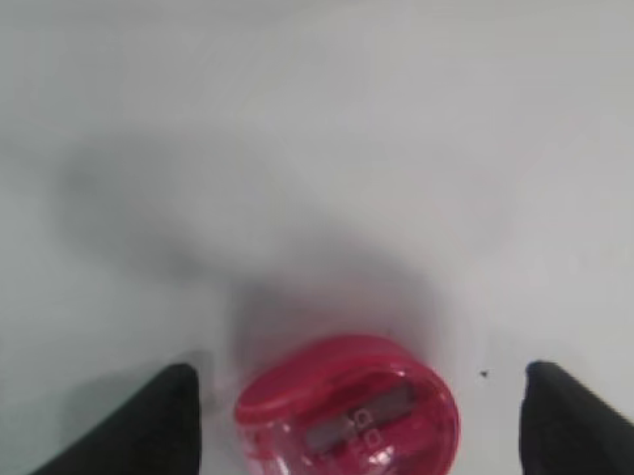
1. What is the distance between the camera and the pink pencil sharpener at pixel (x=349, y=442)? A rough figure will do.
12 centimetres
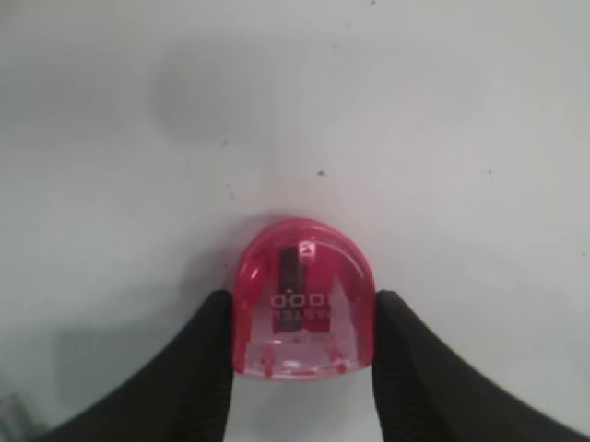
2. What is the distance between the camera and pixel (x=162, y=414)? A rough figure will do.
7 centimetres
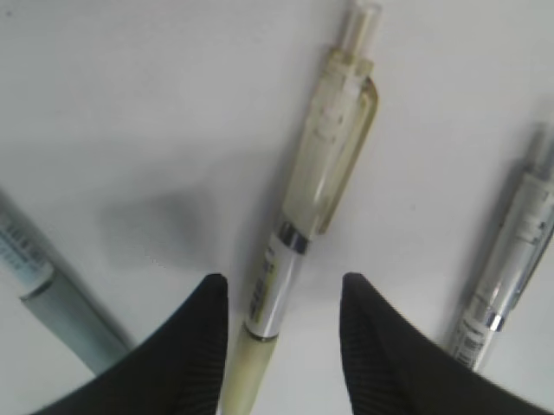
3. What is the distance between the camera and the yellowish pen at pixel (x=303, y=234)? A rough figure will do.
11 centimetres
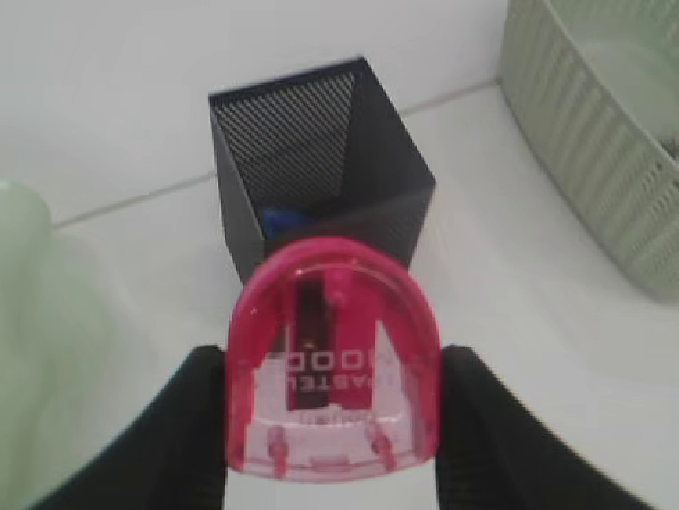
4. What is the distance between the camera and pixel (x=675, y=495)? A rough figure will do.
32 centimetres
